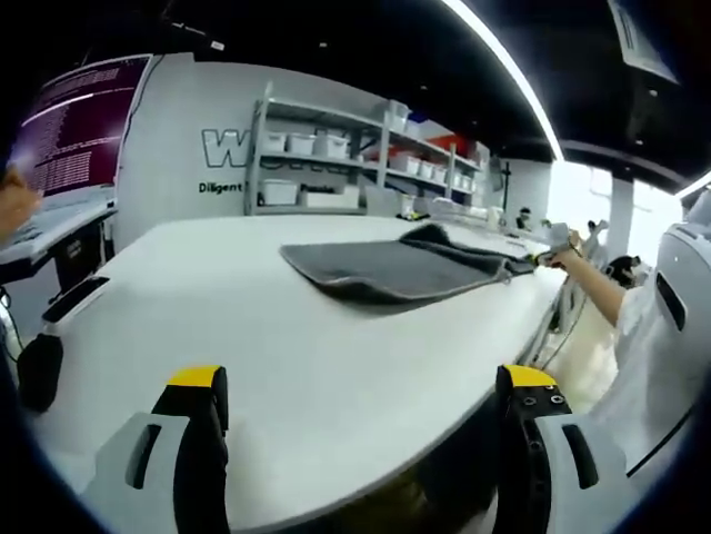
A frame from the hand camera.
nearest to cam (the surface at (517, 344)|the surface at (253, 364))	The surface at (253, 364).
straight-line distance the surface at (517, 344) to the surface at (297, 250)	0.43 m.
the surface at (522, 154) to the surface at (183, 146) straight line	7.06 m.
